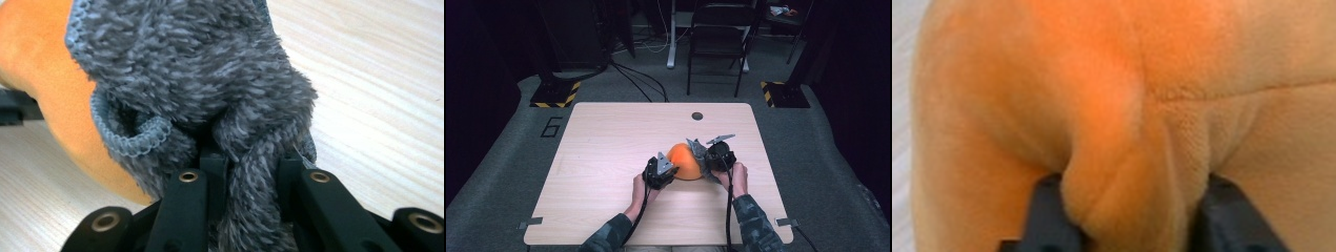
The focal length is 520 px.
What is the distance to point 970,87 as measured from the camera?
0.097 meters

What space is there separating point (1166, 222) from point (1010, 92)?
0.036m

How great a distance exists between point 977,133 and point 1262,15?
0.062 meters

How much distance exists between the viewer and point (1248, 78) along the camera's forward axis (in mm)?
94

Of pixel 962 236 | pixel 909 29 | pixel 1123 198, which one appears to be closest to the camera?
pixel 1123 198

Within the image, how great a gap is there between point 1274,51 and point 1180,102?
0.021 metres

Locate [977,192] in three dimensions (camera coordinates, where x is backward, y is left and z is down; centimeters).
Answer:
(-10.5, 2.8, 1.4)

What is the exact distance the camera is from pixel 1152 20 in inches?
3.56

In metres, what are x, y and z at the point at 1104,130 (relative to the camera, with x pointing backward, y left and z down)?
(-0.085, 0.002, 0.001)

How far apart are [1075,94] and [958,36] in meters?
0.027

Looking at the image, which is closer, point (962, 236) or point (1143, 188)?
point (1143, 188)

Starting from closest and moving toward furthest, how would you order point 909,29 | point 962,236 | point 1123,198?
point 1123,198 → point 962,236 → point 909,29

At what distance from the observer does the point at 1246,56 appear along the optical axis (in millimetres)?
98

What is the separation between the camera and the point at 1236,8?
106mm

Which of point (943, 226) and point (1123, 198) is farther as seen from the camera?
point (943, 226)

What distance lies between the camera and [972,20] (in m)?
0.097

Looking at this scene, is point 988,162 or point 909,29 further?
point 909,29

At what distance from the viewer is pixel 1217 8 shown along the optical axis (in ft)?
0.319

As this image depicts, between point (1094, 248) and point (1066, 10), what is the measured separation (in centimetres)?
4.1

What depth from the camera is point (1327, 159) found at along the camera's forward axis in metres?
0.109

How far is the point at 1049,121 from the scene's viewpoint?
0.093m

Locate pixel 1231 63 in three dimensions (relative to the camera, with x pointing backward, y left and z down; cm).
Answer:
(-9.4, -2.0, -1.1)

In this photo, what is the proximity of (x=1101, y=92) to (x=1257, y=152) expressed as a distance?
3.5 cm
